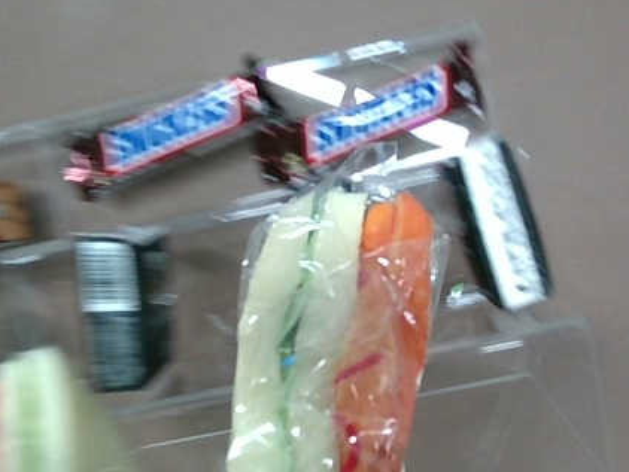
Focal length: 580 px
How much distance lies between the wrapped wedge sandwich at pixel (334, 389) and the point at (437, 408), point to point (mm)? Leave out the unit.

295

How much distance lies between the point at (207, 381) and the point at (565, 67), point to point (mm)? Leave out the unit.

326

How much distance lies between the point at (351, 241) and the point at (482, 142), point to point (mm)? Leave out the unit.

120

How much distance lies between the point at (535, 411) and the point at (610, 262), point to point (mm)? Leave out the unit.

116

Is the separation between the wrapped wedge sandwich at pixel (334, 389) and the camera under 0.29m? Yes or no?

Yes.

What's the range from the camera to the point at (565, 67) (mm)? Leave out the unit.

372

